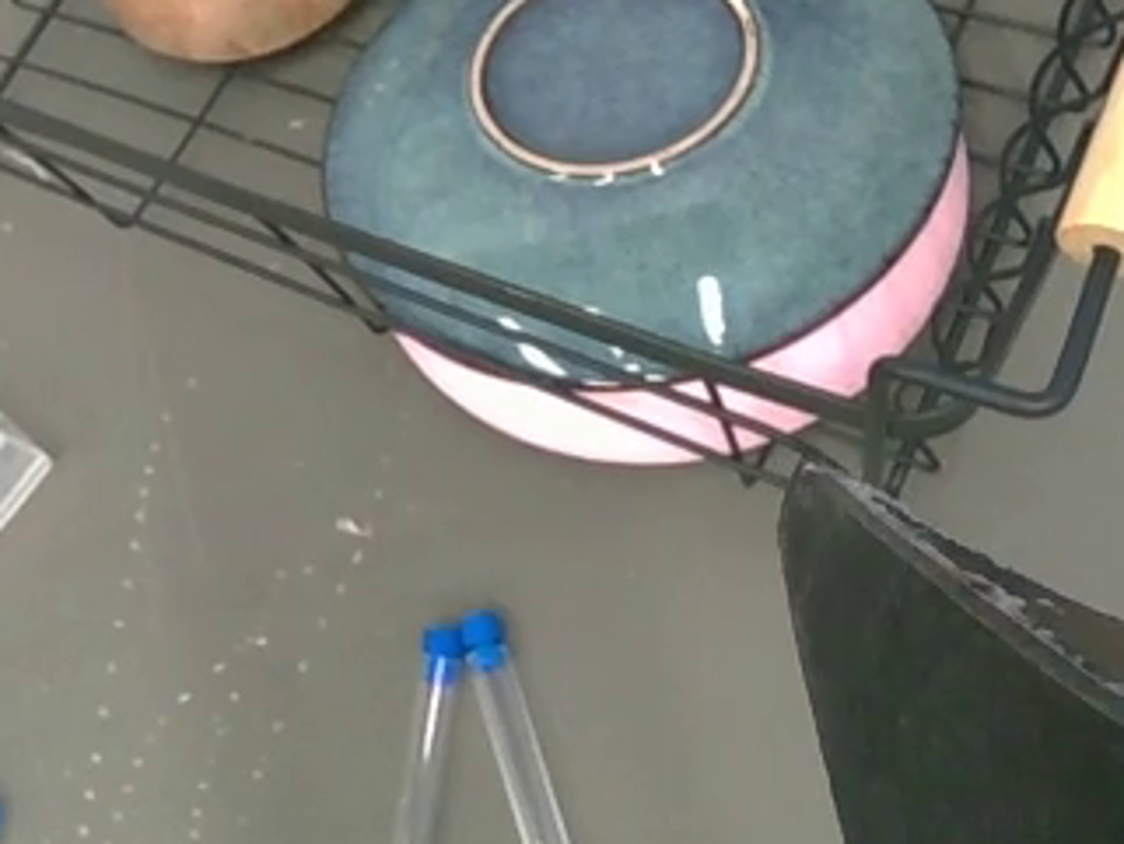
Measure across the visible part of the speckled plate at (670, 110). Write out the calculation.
True size ~ 20.0 cm
Edges: (402, 11), (964, 198)
Size in the image = sqrt((964 - 402)**2 + (198 - 11)**2) = 592 px
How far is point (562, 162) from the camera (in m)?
0.423
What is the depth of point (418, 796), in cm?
43.4
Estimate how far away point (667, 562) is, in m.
0.437
